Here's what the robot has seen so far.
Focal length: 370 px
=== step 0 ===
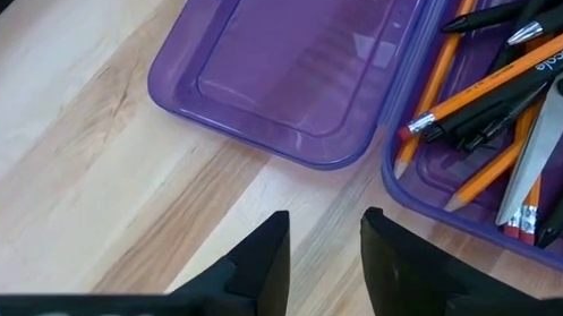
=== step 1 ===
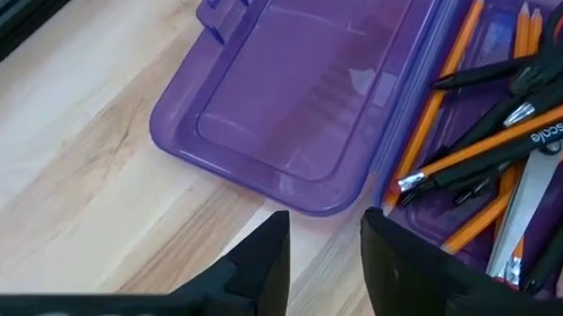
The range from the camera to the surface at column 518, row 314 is 4 centimeters.
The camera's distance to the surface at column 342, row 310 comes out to 20 centimeters.
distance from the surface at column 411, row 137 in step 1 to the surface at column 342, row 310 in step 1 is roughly 11 centimeters
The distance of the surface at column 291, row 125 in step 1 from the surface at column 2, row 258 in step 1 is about 20 centimeters.
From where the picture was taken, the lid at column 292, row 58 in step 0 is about 23 centimeters away.
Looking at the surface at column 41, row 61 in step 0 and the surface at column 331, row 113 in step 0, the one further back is the surface at column 41, row 61 in step 0.
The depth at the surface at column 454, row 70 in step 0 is 21 centimeters.
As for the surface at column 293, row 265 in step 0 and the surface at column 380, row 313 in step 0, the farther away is the surface at column 293, row 265 in step 0.
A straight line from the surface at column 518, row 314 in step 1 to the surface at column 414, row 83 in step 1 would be 20 centimeters long.
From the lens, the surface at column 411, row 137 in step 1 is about 22 centimeters away.
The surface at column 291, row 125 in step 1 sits 24 centimeters from the camera.
